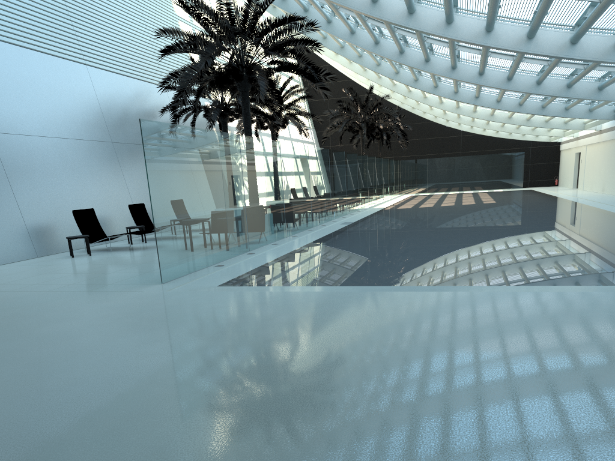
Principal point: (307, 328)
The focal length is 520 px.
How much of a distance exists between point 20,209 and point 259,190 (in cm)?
636

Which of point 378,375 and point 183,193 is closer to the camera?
point 378,375

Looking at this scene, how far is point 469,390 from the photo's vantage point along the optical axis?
12.7 ft

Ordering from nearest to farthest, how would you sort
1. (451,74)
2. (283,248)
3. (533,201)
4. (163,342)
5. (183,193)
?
(163,342) < (183,193) < (283,248) < (451,74) < (533,201)

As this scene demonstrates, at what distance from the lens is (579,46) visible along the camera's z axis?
1197 cm

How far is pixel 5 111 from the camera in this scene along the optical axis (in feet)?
45.5

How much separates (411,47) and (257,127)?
9912 mm

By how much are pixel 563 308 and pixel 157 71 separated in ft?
68.8

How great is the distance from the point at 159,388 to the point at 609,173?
28.5m

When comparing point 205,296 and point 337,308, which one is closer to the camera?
point 337,308

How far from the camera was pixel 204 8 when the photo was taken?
13.3 m

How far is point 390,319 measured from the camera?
588cm

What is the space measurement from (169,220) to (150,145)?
1255 millimetres

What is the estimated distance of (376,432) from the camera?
10.9ft

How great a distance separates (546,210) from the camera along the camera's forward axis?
19604mm

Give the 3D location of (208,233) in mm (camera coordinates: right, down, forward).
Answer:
(-1984, -1891, 10516)

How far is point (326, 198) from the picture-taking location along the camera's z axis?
1950 cm

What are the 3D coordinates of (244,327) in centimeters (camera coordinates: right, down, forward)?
(-72, -1, 593)

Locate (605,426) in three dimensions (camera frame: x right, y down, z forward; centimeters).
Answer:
(183, 60, 321)

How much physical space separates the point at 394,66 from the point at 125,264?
662 inches

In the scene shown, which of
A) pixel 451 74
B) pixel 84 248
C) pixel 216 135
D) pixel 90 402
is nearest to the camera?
pixel 90 402

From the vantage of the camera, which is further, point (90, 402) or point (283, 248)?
point (283, 248)

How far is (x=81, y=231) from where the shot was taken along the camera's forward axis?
14412 mm
